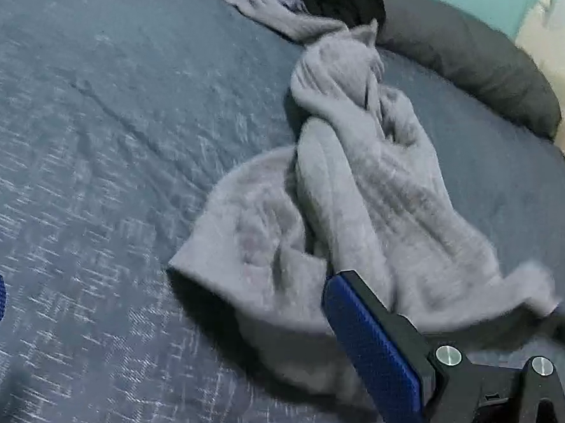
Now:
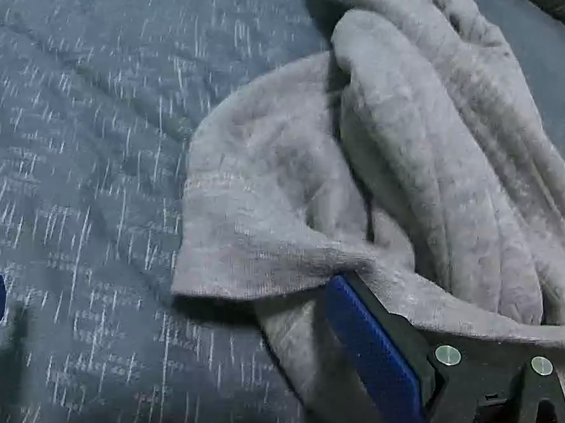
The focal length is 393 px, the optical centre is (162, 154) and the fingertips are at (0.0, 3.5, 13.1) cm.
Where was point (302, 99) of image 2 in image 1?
[279, 175]
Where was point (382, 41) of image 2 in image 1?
[322, 143]
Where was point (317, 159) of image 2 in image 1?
[289, 211]
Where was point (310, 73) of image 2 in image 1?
[284, 158]
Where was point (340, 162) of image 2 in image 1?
[300, 216]
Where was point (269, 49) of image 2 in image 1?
[259, 138]
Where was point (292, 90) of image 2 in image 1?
[272, 168]
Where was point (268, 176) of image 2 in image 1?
[257, 216]
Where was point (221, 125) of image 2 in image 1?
[231, 183]
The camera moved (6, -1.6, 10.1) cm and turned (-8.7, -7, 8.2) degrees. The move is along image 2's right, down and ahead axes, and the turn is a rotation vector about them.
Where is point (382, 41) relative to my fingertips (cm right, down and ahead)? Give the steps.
In image 1: (322, 143)
Lens distortion: too large to triangulate
Estimated depth ≈ 16.8 cm
Right of the camera ≈ 10.9 cm
Down from the camera ≈ -5.6 cm
From the fingertips = (right, down, depth) − fingertips = (10.9, -5.6, 16.8) − (0.0, 3.5, 13.1) = (10.9, -9.1, 3.7) cm
Would the fingertips close on that exact spot? no
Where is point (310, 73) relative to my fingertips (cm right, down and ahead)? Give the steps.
In image 1: (284, 158)
Lens distortion: too large to triangulate
Estimated depth ≈ 19.3 cm
Right of the camera ≈ 7.8 cm
Down from the camera ≈ -4.3 cm
From the fingertips = (right, down, depth) − fingertips = (7.8, -4.3, 19.3) − (0.0, 3.5, 13.1) = (7.8, -7.8, 6.2) cm
Would the fingertips close on that exact spot? no
